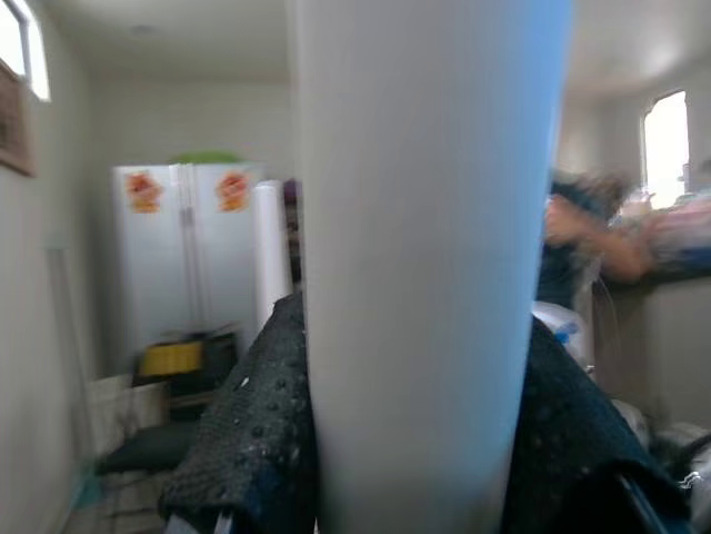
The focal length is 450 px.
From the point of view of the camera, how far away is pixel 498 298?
0.187 ft

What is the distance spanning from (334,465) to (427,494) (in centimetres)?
1.3

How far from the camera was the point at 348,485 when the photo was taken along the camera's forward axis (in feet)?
0.204

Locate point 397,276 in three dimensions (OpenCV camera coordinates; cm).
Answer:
(0.5, 0.1, 5.6)

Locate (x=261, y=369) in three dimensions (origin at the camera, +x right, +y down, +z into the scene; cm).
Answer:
(-1.4, 1.5, 6.6)

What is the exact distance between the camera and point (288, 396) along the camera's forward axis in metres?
0.062

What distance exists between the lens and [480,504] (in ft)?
0.200

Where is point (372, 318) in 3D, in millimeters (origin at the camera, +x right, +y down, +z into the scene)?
(2, 6, 57)

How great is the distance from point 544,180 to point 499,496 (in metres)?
0.043

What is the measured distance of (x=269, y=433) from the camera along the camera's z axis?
0.058 m

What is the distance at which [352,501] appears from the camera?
63 millimetres

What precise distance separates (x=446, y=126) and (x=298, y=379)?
3.9 cm

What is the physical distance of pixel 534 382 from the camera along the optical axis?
0.064 meters

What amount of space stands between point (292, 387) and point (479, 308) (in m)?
0.028

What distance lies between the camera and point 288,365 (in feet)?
0.217

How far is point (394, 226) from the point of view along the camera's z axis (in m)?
0.055

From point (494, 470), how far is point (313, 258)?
0.124ft
